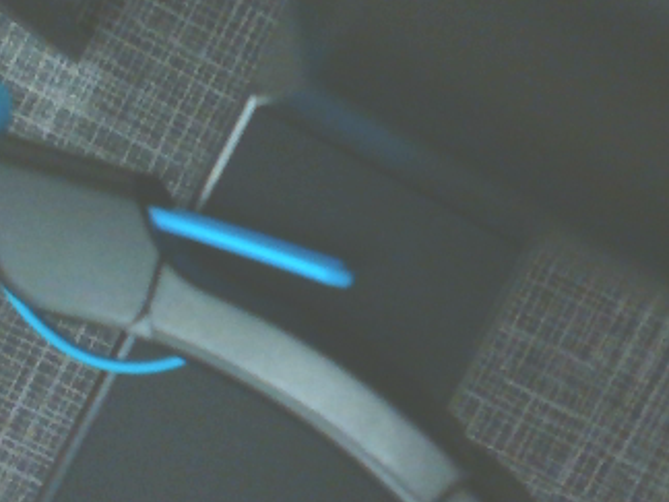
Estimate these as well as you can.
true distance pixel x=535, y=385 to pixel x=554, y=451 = 4.5 cm
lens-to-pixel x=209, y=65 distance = 80.8 cm
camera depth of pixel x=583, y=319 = 81.2 cm
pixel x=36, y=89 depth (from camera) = 80.3 cm
